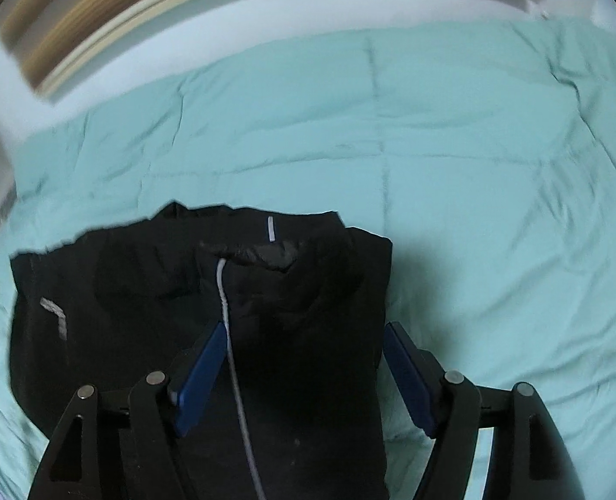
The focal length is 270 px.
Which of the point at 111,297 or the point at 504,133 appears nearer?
the point at 111,297

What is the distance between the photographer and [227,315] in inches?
6.90

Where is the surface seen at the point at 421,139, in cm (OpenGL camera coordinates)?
(14.6, 14.2, -30.1)

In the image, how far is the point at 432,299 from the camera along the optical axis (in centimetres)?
24.5

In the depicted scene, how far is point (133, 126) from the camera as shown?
42.7 cm

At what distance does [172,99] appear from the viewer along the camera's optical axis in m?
0.43

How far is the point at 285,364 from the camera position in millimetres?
160

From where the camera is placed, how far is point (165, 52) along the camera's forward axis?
473 mm

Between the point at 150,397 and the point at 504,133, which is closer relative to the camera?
the point at 150,397

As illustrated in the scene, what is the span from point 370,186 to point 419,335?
0.17 meters

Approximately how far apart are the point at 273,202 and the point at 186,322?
180mm

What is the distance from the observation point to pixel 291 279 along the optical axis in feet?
0.59

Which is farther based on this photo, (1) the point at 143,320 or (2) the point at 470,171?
(2) the point at 470,171

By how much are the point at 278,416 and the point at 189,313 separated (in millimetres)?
107

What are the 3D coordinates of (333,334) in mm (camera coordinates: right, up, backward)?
(17, -55, -169)

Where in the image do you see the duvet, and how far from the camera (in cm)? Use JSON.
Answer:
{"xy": [459, 149], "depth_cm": 28.2}

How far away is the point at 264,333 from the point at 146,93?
608 mm

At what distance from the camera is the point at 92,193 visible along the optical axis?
1.234 ft
